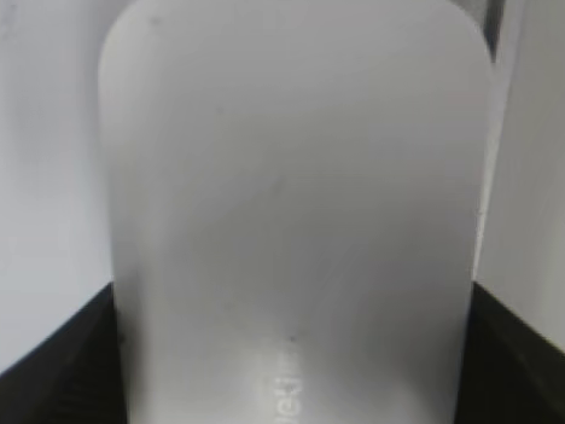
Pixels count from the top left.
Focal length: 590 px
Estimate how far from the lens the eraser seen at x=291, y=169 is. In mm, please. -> Approximately 91 mm.
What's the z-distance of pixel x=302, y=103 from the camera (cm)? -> The depth is 8.8 cm.
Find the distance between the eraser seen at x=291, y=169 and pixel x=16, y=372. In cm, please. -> Best guess: 4.9 cm.
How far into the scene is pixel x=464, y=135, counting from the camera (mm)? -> Looks like 91 mm.
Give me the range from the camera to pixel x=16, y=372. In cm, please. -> Approximately 8.6 cm.
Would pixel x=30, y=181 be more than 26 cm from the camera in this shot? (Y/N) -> N
